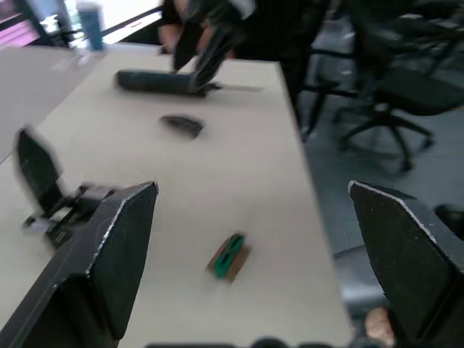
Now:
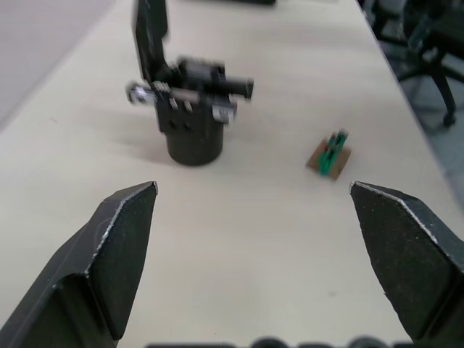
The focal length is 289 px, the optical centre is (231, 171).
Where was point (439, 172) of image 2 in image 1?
[331, 265]
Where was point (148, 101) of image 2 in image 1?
[42, 230]
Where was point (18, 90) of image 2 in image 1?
out of view
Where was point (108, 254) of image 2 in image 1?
on the gripper
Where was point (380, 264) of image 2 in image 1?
on the gripper
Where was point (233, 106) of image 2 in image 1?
hidden
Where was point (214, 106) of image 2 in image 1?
hidden
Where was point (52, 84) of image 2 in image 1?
out of view
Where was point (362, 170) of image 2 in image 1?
[258, 269]
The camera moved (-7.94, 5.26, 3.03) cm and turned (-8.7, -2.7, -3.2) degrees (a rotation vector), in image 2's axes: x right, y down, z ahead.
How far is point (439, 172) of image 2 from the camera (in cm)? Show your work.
In image 1: (331, 265)
Lens distortion: small
Corrected for the turn = (331, 265) rotated by (8.7, 2.7, 3.2) degrees = (338, 225)
Disparity in x = 338 - 439 = -101 px
Pixels from centre = 338 - 231 = 107 px
Depth = (focal length * move right - pixels from centre * move ahead) / disparity = (289 * (-7.94) - 107 * 3.03) / (-101) = (-2294.66 - 324.21) / (-101) = -2618.87 / (-101) = 25.9 cm
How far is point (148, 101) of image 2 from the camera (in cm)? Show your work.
In image 1: (42, 230)
Lens distortion: small
Corrected for the turn = (42, 230) rotated by (8.7, 2.7, 3.2) degrees = (62, 175)
Disparity in x = 62 - 148 = -86 px
Pixels from centre = 62 - 231 = -169 px
Depth = (focal length * move right - pixels from centre * move ahead) / disparity = (289 * (-7.94) - (-169) * 3.03) / (-86) = (-2294.66 - (-512.07)) / (-86) = -1782.59 / (-86) = 20.7 cm
